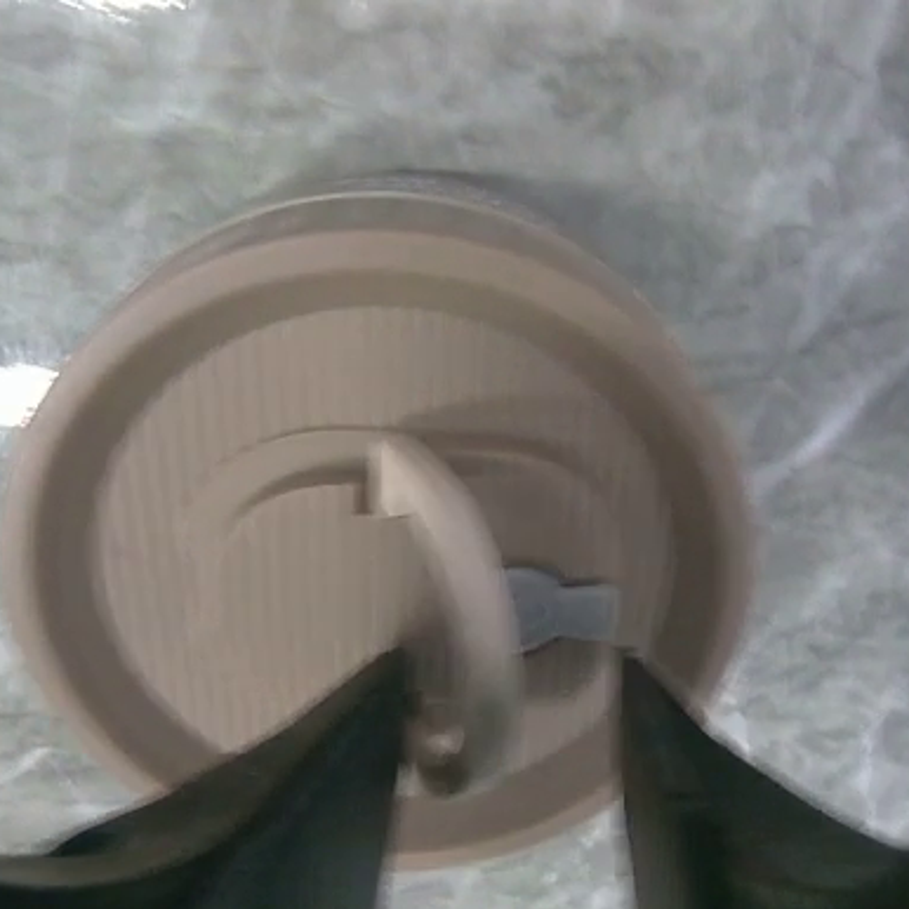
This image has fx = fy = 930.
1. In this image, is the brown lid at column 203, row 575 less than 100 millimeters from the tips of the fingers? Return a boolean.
true
